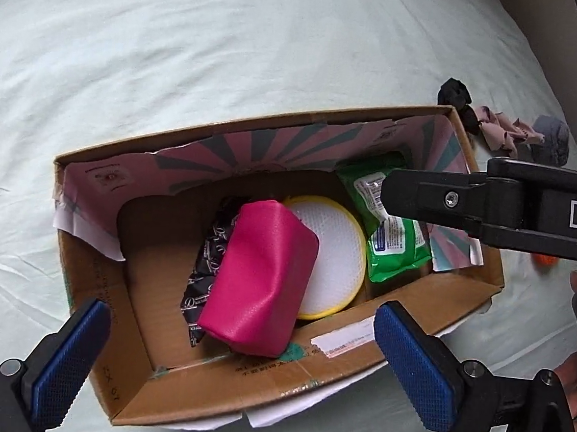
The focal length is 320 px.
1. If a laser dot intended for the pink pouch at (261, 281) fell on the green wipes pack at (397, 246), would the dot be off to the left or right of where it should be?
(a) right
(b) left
a
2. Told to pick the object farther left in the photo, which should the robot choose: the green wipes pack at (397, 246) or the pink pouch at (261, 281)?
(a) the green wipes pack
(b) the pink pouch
b
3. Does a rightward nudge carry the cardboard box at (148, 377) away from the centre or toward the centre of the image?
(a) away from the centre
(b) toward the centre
b
